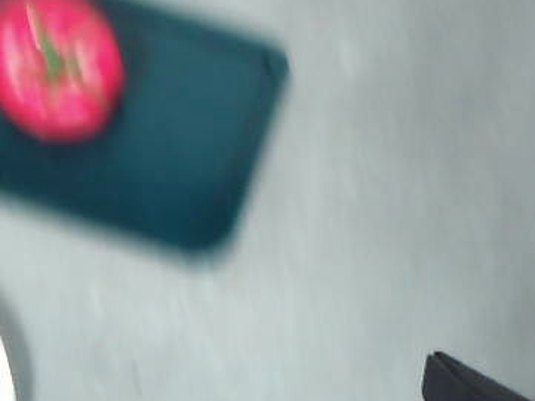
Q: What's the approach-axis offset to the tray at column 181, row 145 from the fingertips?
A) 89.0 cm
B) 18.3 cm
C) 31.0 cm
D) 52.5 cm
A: C)
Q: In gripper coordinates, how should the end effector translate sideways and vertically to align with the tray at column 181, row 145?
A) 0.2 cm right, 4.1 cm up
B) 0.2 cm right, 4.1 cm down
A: B)
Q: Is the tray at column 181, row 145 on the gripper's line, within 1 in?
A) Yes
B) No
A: B)
